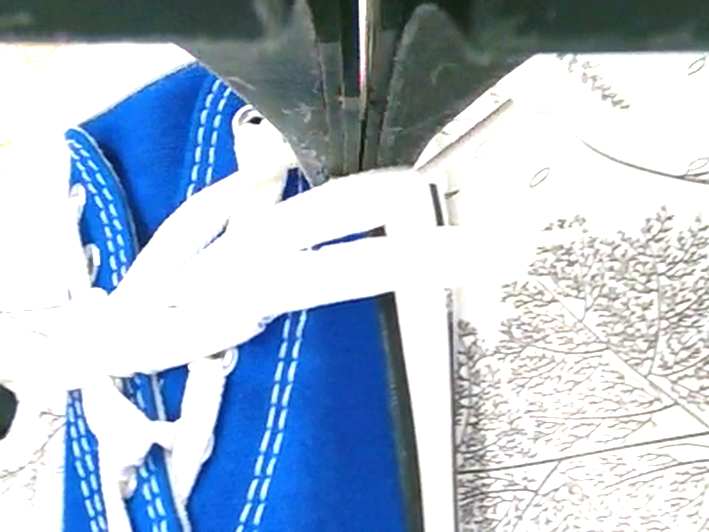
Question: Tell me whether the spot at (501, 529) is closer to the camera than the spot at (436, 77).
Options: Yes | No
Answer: No

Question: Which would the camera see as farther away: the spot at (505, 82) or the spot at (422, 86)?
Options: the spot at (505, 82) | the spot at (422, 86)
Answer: the spot at (505, 82)

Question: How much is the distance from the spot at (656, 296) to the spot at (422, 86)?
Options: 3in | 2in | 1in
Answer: 3in

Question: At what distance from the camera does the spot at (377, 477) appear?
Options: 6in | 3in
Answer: 6in

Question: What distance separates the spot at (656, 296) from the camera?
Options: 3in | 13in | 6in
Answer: 6in

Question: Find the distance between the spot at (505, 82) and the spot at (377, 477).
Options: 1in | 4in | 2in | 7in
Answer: 4in

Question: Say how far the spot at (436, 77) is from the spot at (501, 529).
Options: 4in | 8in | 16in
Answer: 4in

